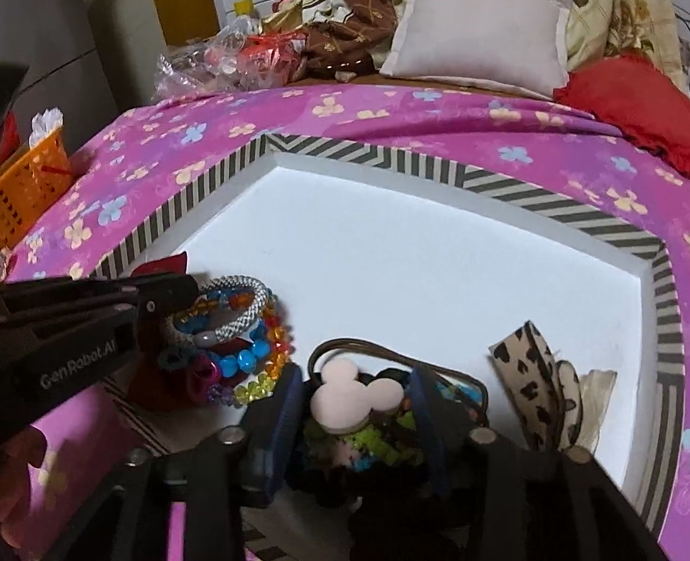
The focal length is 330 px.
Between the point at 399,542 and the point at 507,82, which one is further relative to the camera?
the point at 507,82

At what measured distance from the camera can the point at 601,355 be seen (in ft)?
0.43

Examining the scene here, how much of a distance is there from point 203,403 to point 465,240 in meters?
0.18

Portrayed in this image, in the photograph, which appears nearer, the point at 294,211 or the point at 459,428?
the point at 459,428

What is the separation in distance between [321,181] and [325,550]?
24.9 cm

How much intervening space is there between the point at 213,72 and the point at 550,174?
862 mm

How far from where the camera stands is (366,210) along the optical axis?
0.23 metres

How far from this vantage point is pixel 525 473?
0.204 feet

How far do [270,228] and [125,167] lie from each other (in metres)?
0.38

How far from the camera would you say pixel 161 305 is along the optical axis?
136mm

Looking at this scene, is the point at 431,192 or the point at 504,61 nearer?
the point at 431,192

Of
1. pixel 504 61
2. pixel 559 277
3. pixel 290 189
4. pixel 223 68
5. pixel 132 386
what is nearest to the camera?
pixel 132 386

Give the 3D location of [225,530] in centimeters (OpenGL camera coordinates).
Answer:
(-2.2, -4.6, -4.5)

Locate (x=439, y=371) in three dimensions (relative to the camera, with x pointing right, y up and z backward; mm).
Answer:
(42, -41, -138)

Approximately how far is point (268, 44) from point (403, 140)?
64.2 cm

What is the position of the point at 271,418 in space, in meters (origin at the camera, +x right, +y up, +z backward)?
(-0.021, -0.039, -0.085)

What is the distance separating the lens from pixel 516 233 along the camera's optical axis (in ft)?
0.64

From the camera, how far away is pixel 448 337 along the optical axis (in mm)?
155

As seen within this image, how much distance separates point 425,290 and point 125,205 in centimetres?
32.7

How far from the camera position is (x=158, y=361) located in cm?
14.0

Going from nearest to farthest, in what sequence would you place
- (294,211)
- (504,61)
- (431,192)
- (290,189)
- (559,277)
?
(559,277)
(431,192)
(294,211)
(290,189)
(504,61)

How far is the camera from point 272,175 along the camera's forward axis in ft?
0.93

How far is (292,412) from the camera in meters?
0.09
